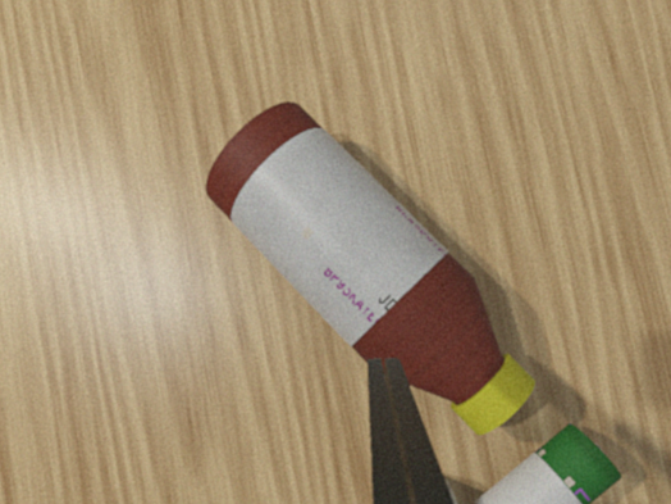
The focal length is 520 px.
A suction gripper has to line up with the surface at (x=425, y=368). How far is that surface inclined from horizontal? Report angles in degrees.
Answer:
40 deg
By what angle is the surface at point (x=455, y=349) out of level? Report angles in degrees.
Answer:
26 deg
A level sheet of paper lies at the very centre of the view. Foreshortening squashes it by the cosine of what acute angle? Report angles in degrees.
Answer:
9 deg
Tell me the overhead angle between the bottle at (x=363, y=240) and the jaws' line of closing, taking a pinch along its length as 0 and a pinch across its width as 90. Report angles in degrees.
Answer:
48 deg
